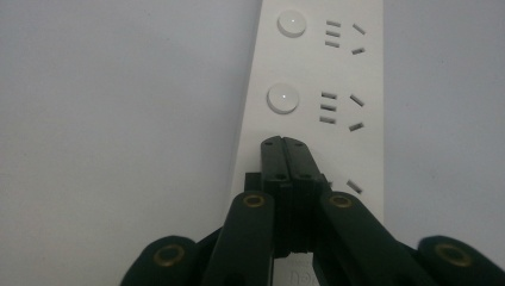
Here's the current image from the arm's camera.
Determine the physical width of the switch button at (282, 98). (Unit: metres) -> 0.015 metres
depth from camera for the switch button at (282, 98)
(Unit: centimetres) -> 12.5 centimetres
